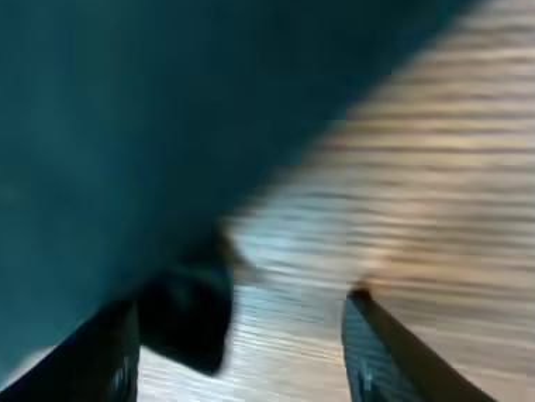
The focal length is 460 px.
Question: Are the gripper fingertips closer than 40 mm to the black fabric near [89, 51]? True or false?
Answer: false

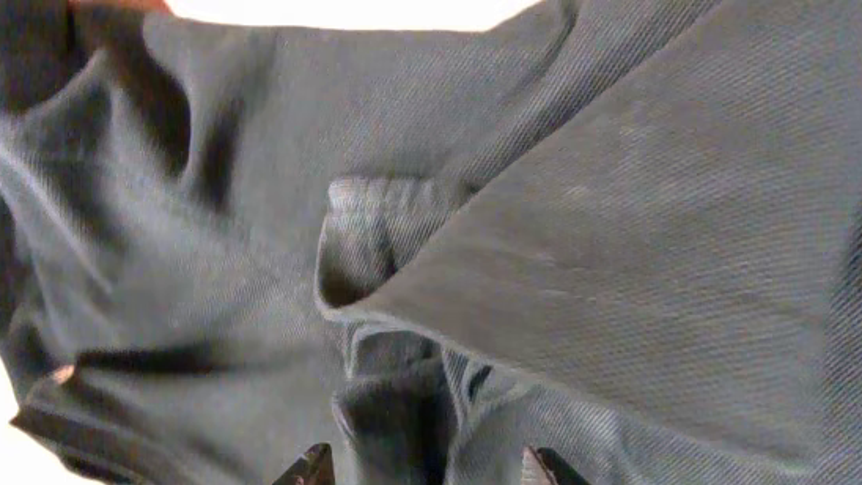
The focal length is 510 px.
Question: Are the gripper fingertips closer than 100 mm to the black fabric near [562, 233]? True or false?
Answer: true

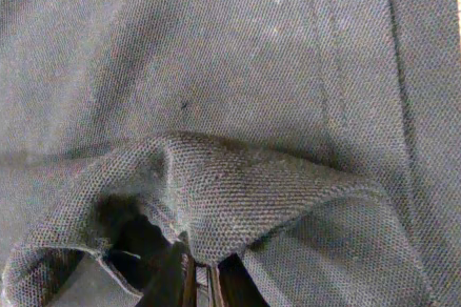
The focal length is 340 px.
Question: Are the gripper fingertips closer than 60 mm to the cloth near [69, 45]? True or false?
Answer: false

